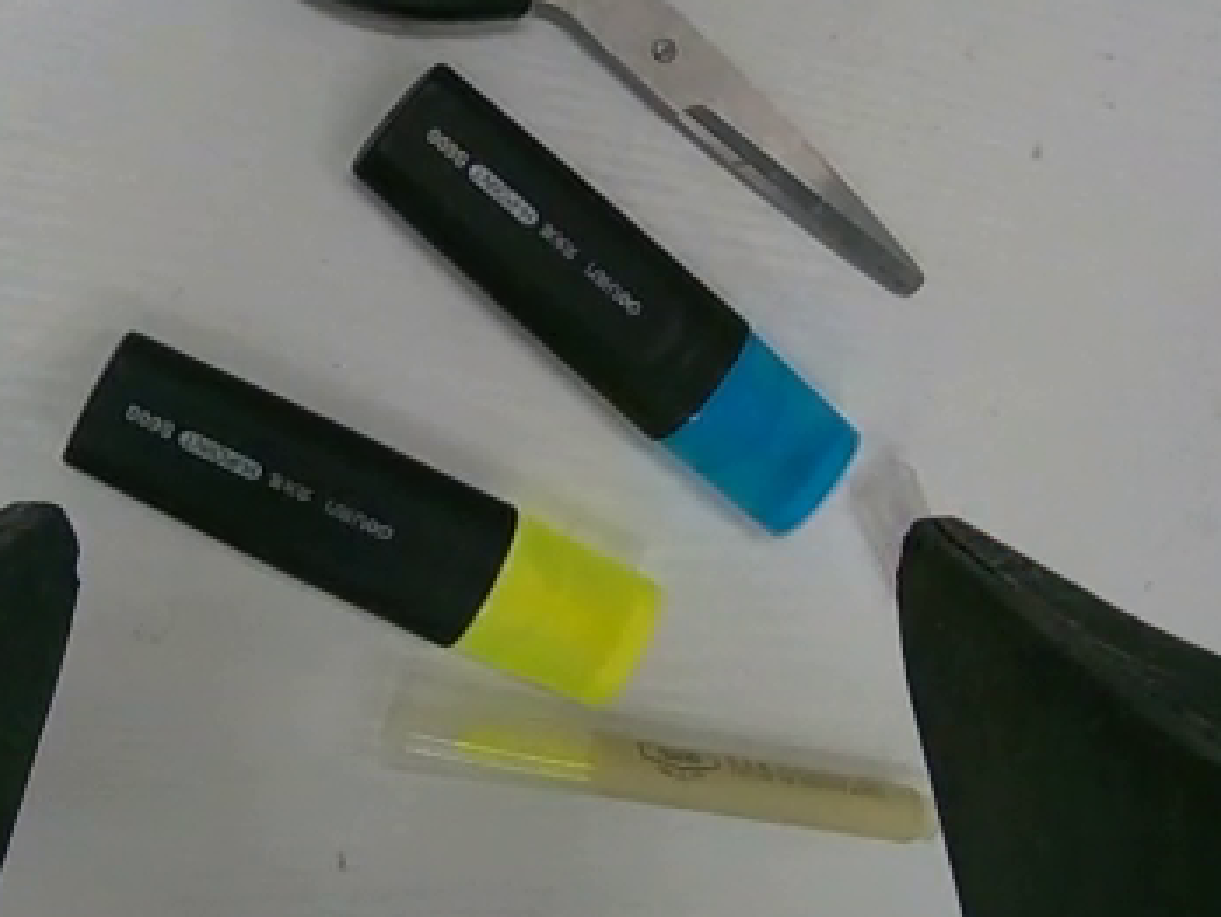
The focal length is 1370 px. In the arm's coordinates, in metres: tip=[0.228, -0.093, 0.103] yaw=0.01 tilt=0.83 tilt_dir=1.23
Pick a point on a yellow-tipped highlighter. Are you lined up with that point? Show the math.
Yellow-tipped highlighter: at (362, 519)
Going straight down, the gripper lands at: (322, 430)
Error right in the image ≈ 0.006 m
Error up in the image ≈ -0.015 m
Image right, in the arm's axes = (cos(yaw), sin(yaw)) = (cos(0.01), sin(0.01)) = (1.000, 0.010)
Image up, in the arm's axes = (-sin(yaw), cos(yaw)) = (-0.010, 1.000)
Move = error right × image right + error up × image up = 0.006 × (1.000, 0.010) + (-0.015) × (-0.010, 1.000) = (0.006, -0.015) m
Target = tip + move = (0.228, -0.093) + (0.006, -0.015) = (0.234, -0.108) m
Distance to move = √(0.006² + (-0.015)²) = 0.016 m
Lined up (within 0.02 m)? 0.016 < 0.02, so yes
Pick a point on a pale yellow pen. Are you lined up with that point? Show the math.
Pale yellow pen: at (655, 761)
Going straight down, the gripper lands at: (322, 430)
Error right in the image ≈ 0.063 m
Error up in the image ≈ -0.068 m
Image right, in the arm's axes = (cos(yaw), sin(yaw)) = (cos(0.01), sin(0.01)) = (1.000, 0.010)
Image up, in the arm's axes = (-sin(yaw), cos(yaw)) = (-0.010, 1.000)
Move = error right × image right + error up × image up = 0.063 × (1.000, 0.010) + (-0.068) × (-0.010, 1.000) = (0.064, -0.067) m
Target = tip + move = (0.228, -0.093) + (0.064, -0.067) = (0.292, -0.160) m
Distance to move = √(0.064² + (-0.067)²) = 0.093 m
Lined up (within 0.02 m)? 0.093 ≥ 0.02, so no
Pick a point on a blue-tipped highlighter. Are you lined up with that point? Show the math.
Blue-tipped highlighter: at (607, 299)
Going straight down, the gripper lands at: (322, 430)
Error right in the image ≈ 0.048 m
Error up in the image ≈ 0.021 m
Image right, in the arm's axes = (cos(yaw), sin(yaw)) = (cos(0.01), sin(0.01)) = (1.000, 0.010)
Image up, in the arm's axes = (-sin(yaw), cos(yaw)) = (-0.010, 1.000)
Move = error right × image right + error up × image up = 0.048 × (1.000, 0.010) + 0.021 × (-0.010, 1.000) = (0.048, 0.021) m
Target = tip + move = (0.228, -0.093) + (0.048, 0.021) = (0.276, -0.072) m
Distance to move = √(0.048² + 0.021²) = 0.052 m
Lined up (within 0.02 m)? 0.052 ≥ 0.02, so no
